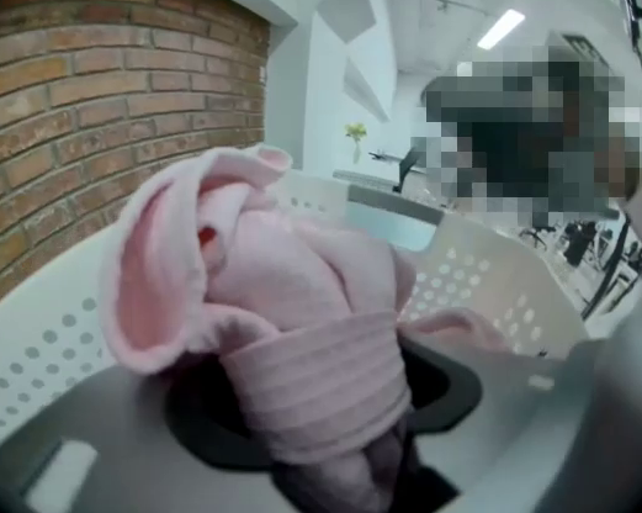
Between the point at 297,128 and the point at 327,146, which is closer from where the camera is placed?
the point at 297,128

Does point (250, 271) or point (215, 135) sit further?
point (215, 135)

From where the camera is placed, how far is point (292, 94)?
22.13 inches

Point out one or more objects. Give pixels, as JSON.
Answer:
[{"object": "basket wall", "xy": [503, 291]}]

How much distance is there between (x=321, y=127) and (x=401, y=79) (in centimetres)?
484.2

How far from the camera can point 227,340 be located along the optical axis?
0.242ft

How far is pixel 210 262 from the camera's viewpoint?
0.082m

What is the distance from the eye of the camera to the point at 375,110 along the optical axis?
8.414 ft

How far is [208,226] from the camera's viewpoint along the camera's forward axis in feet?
0.275

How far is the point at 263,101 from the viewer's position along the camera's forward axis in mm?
597

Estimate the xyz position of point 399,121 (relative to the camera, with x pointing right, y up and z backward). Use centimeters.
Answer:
(201.0, 336.2, -378.7)

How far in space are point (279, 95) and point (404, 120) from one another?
15.596 ft

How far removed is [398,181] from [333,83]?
654mm

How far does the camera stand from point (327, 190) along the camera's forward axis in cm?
15.1

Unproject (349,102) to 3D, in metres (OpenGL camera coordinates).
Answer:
(0.286, 1.507, -1.478)

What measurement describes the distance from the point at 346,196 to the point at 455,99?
113 millimetres

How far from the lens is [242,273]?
0.084 metres

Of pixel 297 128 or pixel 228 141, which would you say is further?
pixel 297 128
